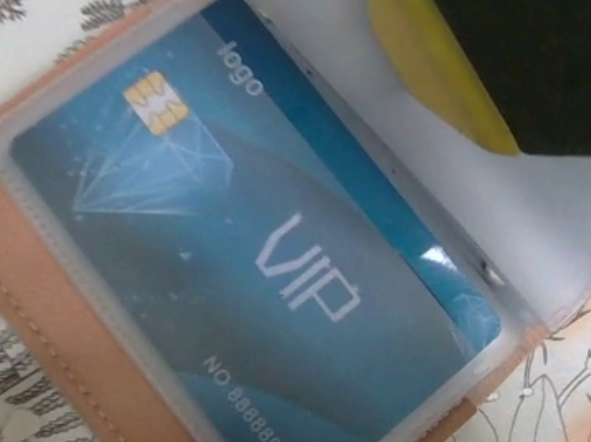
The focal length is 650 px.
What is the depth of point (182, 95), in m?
0.124
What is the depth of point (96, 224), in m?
0.121
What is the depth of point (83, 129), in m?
0.123
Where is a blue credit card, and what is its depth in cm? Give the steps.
Position in the image: (305, 308)
Edges: (112, 71), (398, 423)
Span in the image = √((398 − 112)² + (423 − 71)²) = 454 px
True span ≈ 8.7 cm
Distance from the camera = focal length × true span / span in the image = 650 × 8.7 / 454 = 12.5 cm
